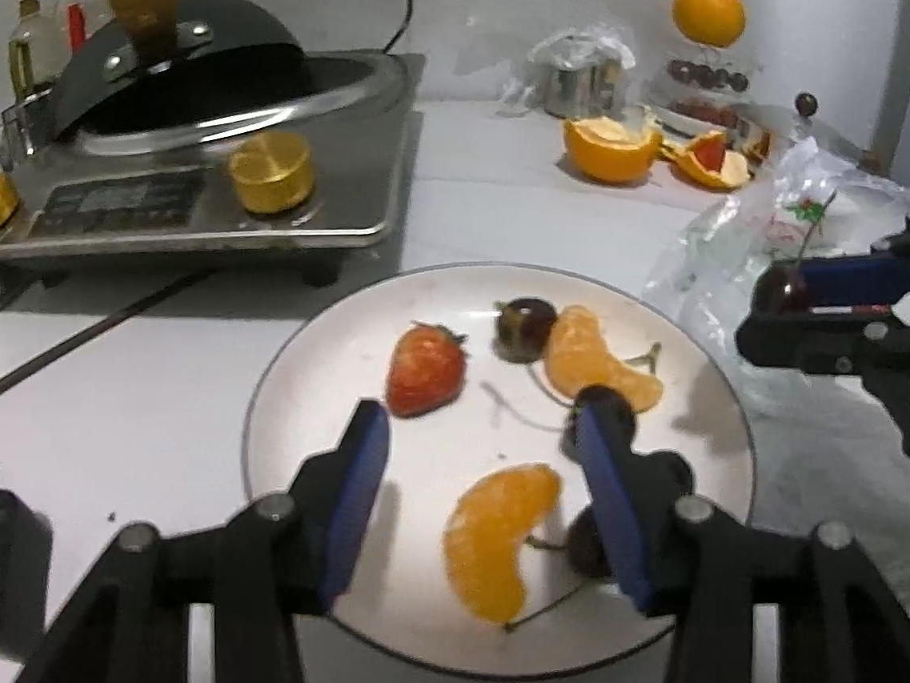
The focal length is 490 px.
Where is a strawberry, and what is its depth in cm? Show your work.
Pixel: (426, 369)
Endpoints: (426, 323), (426, 413)
Apparent size = 413 − 323 = 90 px
True size ≈ 3.6 cm
Depth = focal length × true size / apparent size = 490 × 3.6 / 90 = 19.6 cm
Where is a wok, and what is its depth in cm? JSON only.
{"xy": [230, 93], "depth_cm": 30.1}
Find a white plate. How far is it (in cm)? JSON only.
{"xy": [402, 295], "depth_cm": 22.9}
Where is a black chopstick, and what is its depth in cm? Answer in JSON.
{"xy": [82, 340], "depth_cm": 22.1}
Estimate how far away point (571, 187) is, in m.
0.41
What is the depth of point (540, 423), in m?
0.19
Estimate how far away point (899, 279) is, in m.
0.12
